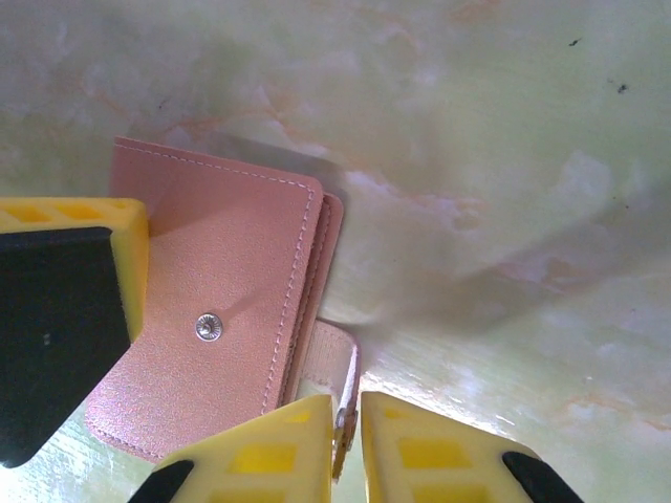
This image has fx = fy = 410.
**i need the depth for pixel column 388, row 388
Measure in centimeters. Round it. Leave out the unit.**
13

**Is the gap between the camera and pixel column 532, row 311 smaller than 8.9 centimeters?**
No

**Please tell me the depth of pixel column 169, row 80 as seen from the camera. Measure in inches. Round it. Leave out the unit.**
5

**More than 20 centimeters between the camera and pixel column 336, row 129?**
No

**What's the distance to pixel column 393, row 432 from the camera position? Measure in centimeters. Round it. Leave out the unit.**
7

